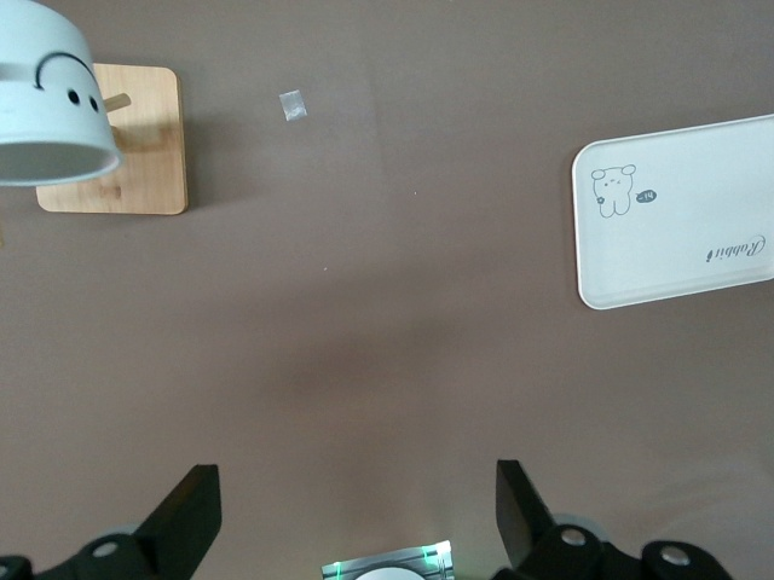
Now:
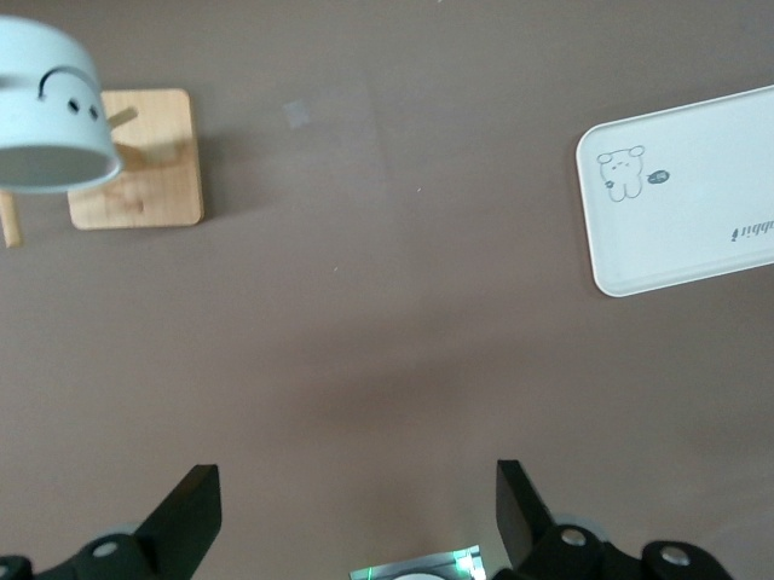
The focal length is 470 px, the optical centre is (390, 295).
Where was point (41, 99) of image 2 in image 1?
[38, 91]
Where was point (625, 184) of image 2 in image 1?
[615, 201]
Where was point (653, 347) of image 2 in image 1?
[626, 358]
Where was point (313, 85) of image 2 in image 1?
[313, 75]
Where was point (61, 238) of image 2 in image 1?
[24, 219]
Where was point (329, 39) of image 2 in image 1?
[332, 28]
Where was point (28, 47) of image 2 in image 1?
[20, 29]
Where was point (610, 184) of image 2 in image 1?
[601, 200]
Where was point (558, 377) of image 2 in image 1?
[536, 383]
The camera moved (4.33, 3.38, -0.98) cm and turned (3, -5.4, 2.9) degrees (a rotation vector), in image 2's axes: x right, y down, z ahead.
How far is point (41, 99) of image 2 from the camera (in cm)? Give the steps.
Same point in image 1: (38, 91)
Lens distortion: small
With the camera's turn undone = (38, 91) rotated by (-3, 5.4, -2.9) degrees = (100, 147)
Parallax in x = 100 - 41 = 59 px
Pixels from centre = 100 - 390 = -290 px
Depth = (focal length · move right - pixels from centre · move ahead) / parallax = (470 · 4.33 - (-290) · (-0.98)) / 59 = (2035.1 - 284.2) / 59 = 1750.9 / 59 = 29.7 cm
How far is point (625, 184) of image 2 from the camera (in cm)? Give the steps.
Same point in image 1: (615, 201)
Lens distortion: small
With the camera's turn undone = (615, 201) rotated by (-3, 5.4, -2.9) degrees = (665, 209)
Parallax in x = 665 - 625 = 40 px
Pixels from centre = 665 - 390 = 275 px
Depth = (focal length · move right - pixels from centre · move ahead) / parallax = (470 · 4.33 - 275 · (-0.98)) / 40 = (2035.1 - (-269.5)) / 40 = 2304.6 / 40 = 57.6 cm
